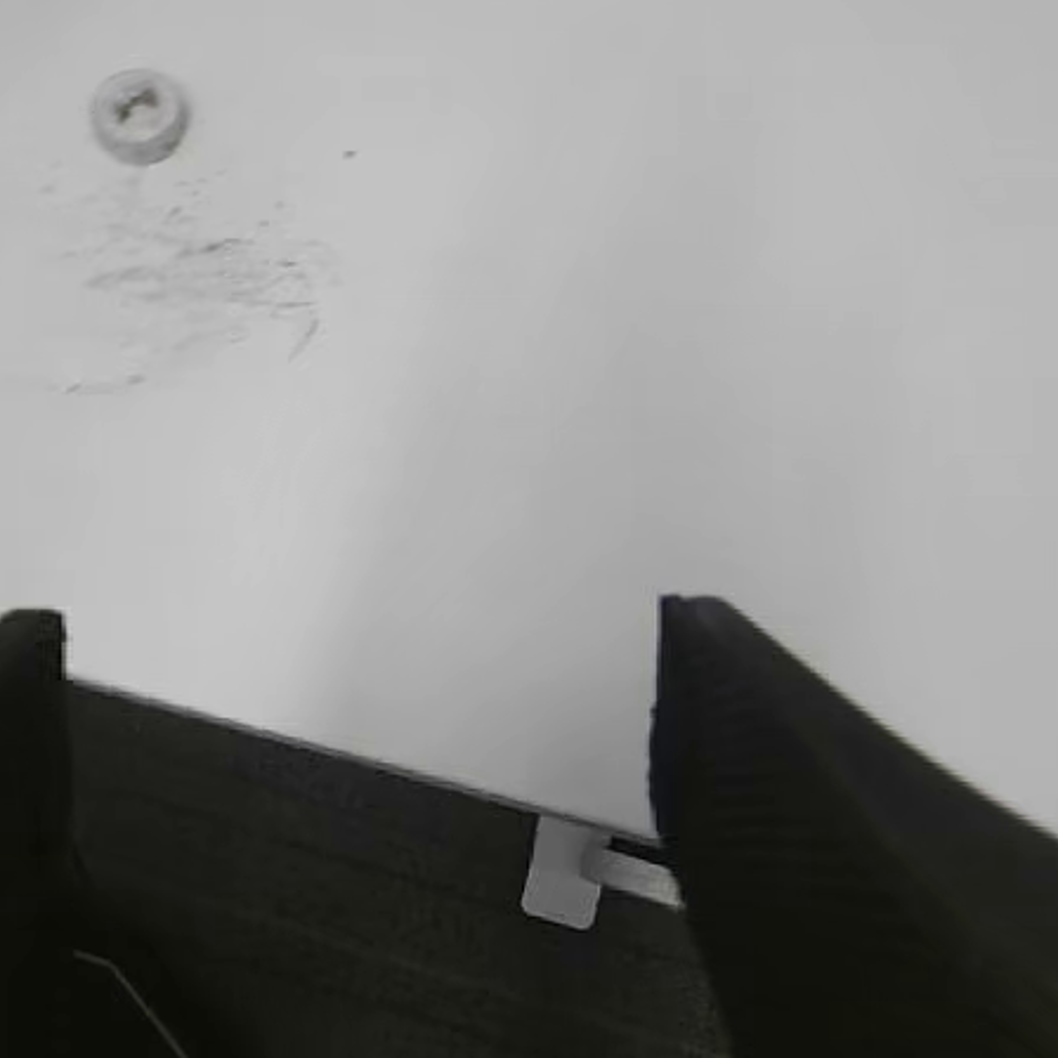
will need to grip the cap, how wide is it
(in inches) about 1.2 inches
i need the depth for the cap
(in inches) about 14.9 inches
